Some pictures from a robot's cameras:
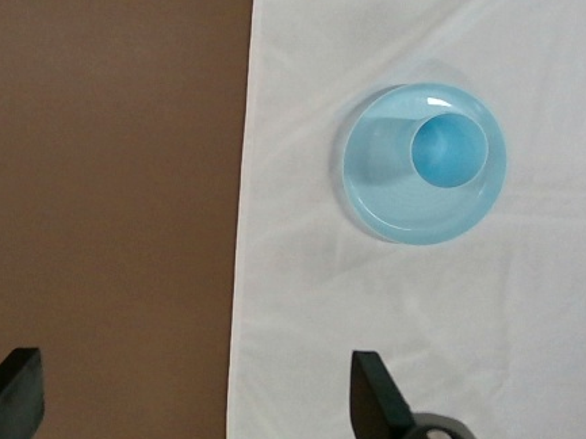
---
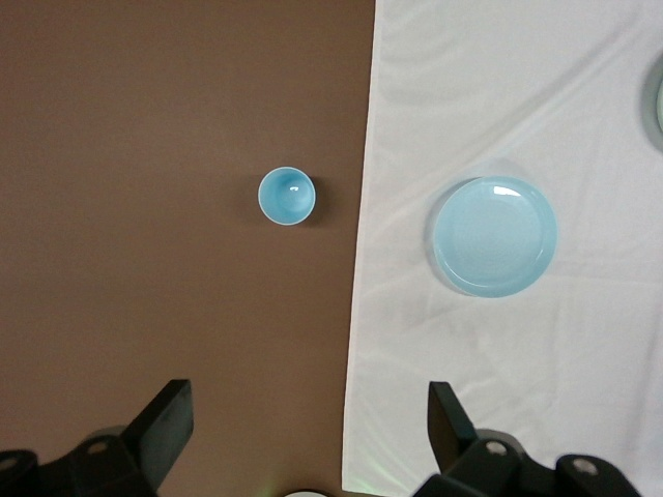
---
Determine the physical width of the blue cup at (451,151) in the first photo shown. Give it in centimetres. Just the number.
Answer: 8.5
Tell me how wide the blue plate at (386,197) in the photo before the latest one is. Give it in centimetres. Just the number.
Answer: 18.9
